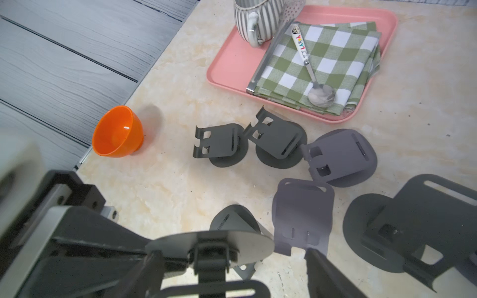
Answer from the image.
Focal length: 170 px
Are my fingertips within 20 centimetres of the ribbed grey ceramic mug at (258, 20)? no
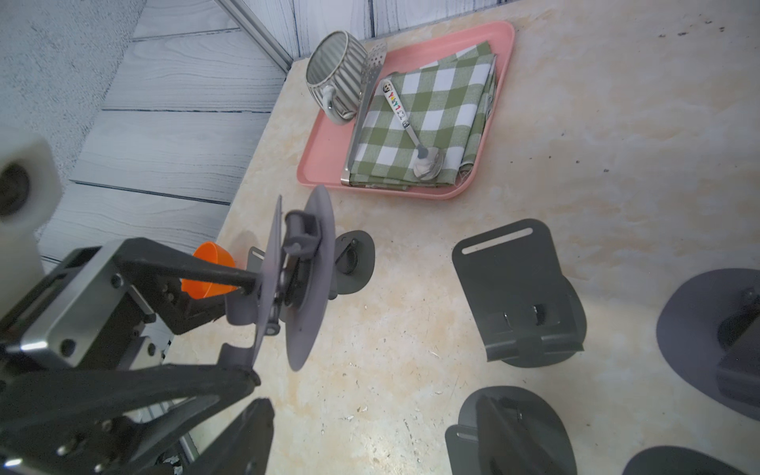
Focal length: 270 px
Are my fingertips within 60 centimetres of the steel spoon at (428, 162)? yes
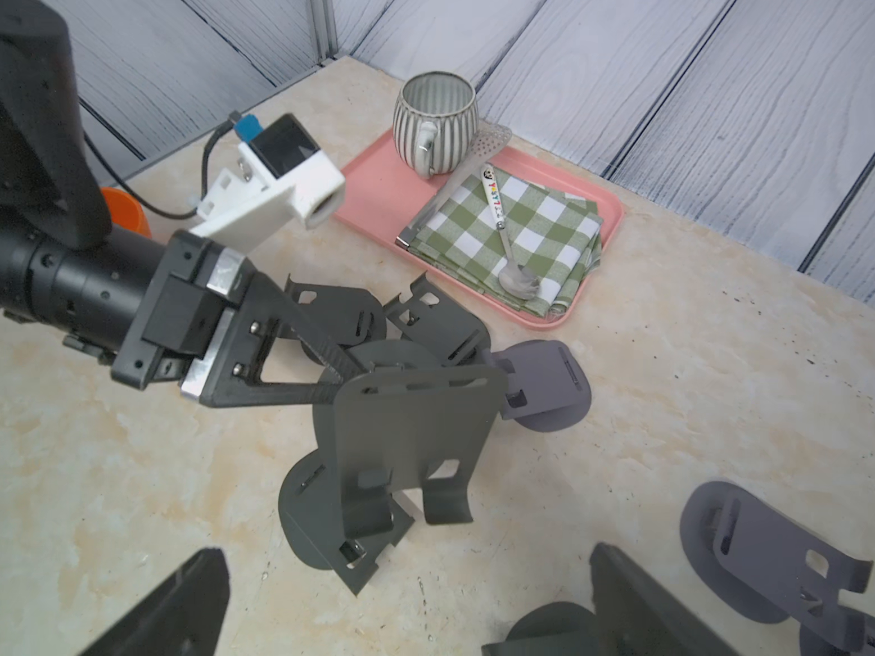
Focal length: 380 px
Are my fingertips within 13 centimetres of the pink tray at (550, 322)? no
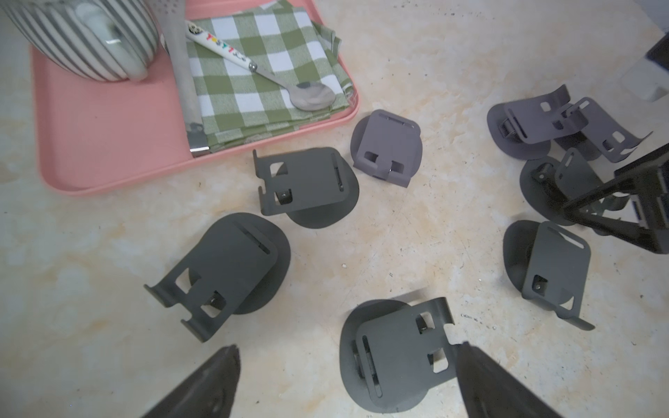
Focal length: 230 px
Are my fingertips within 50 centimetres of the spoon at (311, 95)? yes
